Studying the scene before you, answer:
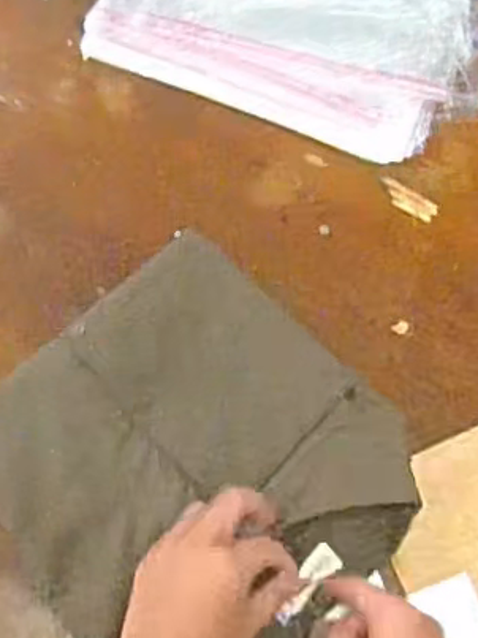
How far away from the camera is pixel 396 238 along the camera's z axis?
0.747 meters

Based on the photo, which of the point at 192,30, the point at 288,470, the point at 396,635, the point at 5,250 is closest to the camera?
the point at 396,635

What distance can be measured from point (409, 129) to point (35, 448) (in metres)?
0.411

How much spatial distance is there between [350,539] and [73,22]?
51.8cm

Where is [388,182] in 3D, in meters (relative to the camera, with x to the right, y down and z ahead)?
(0.129, -0.119, 0.760)

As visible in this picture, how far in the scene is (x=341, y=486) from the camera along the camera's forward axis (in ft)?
2.096

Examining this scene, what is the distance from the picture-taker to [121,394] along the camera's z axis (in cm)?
65.9

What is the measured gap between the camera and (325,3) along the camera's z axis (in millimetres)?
792

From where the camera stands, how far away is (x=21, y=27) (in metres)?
0.803

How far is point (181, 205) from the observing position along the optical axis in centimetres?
75.6

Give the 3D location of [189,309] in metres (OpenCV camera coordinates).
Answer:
(-0.039, -0.009, 0.690)

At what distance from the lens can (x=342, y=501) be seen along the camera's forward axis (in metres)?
0.636

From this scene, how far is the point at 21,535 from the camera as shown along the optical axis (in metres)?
0.615

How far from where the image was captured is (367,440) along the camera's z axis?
2.110 feet

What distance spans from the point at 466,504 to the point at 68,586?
281 mm

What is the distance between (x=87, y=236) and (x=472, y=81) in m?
0.364

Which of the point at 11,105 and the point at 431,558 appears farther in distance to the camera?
the point at 11,105

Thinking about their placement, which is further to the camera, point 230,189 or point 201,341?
point 230,189

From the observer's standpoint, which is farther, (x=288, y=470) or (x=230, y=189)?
(x=230, y=189)

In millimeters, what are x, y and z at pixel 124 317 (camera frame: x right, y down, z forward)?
(-89, -3, 682)

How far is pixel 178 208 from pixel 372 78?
0.698 feet

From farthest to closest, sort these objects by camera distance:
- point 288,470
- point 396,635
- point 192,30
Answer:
1. point 192,30
2. point 288,470
3. point 396,635

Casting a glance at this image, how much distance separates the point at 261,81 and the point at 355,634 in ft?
1.513
